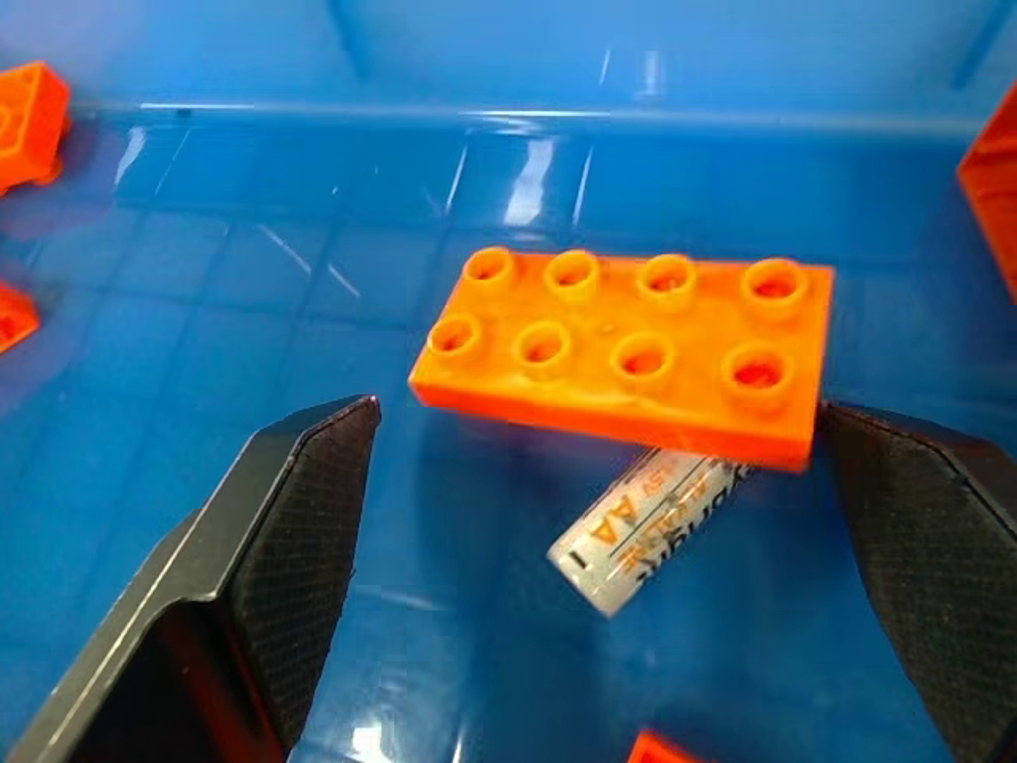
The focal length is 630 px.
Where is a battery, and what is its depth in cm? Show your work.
Position in the image: (633, 528)
Opposite edges: (615, 480), (680, 543)
Span in the image = √((680 − 615)² + (543 − 480)²) = 91 px
Actual span ≈ 1.3 cm
Distance from the camera = focal length × actual span ÷ span in the image = 630 × 1.3 ÷ 91 = 9.0 cm
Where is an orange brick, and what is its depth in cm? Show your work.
Position in the image: (669, 350)
Opposite edges: (446, 305), (820, 370)
Span in the image = √((820 − 446)² + (370 − 305)²) = 380 px
Actual span ≈ 5.8 cm
Distance from the camera = focal length × actual span ÷ span in the image = 630 × 5.8 ÷ 380 = 9.6 cm
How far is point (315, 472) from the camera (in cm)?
7.6
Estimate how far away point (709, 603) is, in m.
0.098
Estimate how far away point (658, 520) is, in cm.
9.4
